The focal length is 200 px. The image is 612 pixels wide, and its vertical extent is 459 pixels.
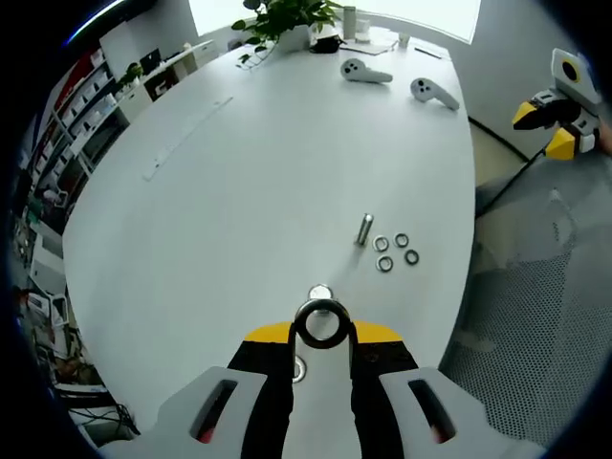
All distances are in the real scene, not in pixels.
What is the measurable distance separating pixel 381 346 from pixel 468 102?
2708 millimetres

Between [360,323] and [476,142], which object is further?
[476,142]

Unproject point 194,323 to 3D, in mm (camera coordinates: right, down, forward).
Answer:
(-157, 113, 199)

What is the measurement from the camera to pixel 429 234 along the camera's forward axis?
0.767 ft

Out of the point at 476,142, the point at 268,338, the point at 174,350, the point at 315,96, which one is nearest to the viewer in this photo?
the point at 268,338

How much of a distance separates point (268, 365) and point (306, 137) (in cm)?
32.6

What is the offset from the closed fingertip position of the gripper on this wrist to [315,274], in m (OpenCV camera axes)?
(-0.003, -0.005, 0.097)

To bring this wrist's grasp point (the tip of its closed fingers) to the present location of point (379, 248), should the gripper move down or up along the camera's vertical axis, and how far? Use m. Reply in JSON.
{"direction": "up", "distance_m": 0.033}

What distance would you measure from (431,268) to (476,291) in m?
0.086

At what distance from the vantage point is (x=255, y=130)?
330mm

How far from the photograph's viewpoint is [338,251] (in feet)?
0.757

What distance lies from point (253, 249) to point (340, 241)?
0.345 feet

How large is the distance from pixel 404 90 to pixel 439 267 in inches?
17.80

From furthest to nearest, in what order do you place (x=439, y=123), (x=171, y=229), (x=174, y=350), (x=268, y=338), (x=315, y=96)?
(x=315, y=96) > (x=439, y=123) > (x=171, y=229) > (x=174, y=350) > (x=268, y=338)

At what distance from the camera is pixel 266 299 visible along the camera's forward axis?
212 millimetres

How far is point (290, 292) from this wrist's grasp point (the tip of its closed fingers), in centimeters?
9.6

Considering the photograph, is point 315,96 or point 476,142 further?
point 476,142

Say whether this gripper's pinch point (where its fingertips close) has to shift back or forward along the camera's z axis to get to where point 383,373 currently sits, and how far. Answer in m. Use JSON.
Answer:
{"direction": "back", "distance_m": 0.066}

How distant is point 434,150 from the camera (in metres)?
0.295

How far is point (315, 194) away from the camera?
0.263 meters

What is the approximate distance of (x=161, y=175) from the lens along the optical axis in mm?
307

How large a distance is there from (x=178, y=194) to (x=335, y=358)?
339mm

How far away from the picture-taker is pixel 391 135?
310 millimetres

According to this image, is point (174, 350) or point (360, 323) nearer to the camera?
point (360, 323)

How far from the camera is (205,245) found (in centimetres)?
24.1

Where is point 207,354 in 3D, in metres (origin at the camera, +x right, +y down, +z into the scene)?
(-0.136, 0.146, 0.184)

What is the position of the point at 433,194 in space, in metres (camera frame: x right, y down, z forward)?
(0.165, -0.056, 0.258)
